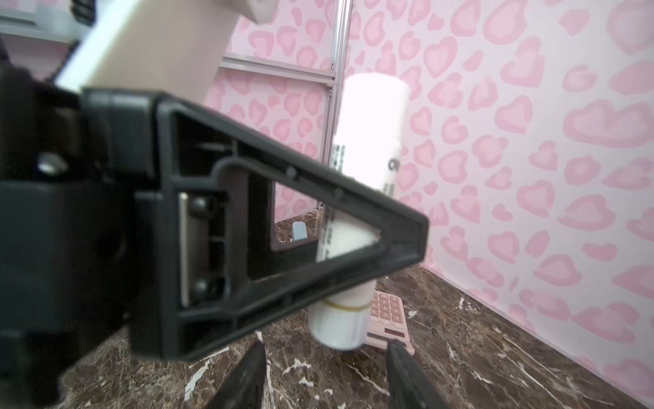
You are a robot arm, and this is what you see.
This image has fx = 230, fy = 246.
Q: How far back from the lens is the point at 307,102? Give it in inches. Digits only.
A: 27.9
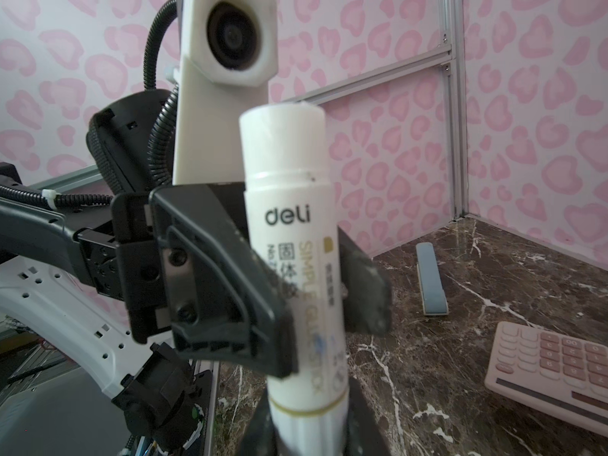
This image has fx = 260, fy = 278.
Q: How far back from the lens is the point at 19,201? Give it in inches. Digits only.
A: 9.4
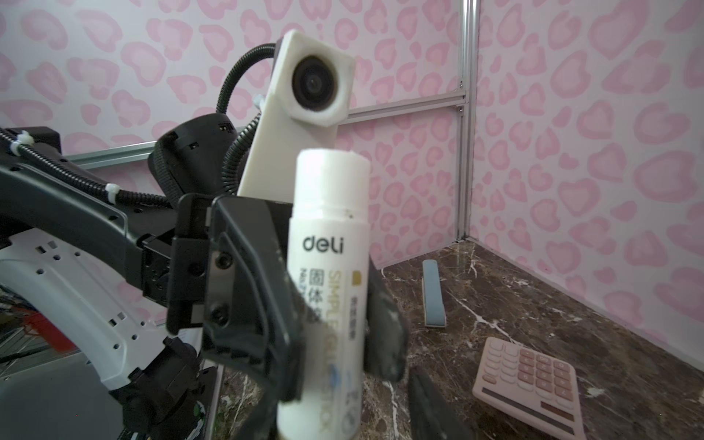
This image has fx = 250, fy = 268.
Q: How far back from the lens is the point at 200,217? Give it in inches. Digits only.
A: 4.7
